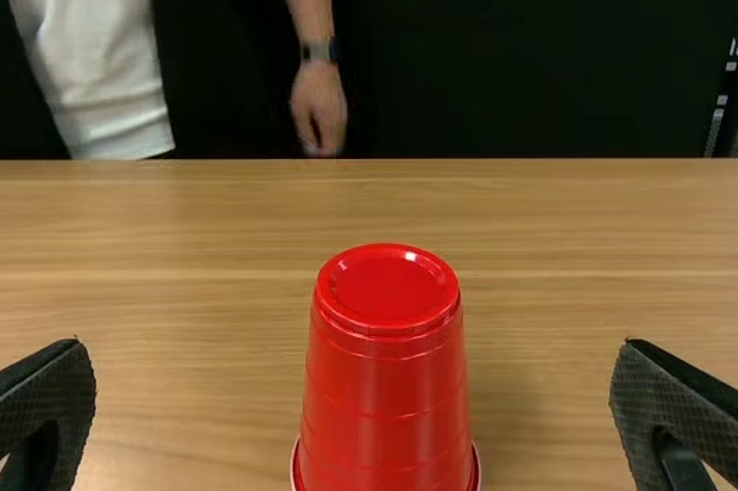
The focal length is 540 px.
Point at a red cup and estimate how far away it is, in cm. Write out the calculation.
Position in the image: (384, 428)
Edges: (306, 374), (465, 374)
Size in pixels = 465 - 306 = 159 px
True size ≈ 6.8 cm
Depth = focal length × true size / size in pixels = 540 × 6.8 / 159 = 23.1 cm
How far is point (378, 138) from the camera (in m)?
0.856
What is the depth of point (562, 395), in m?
0.316
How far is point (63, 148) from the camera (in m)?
0.691
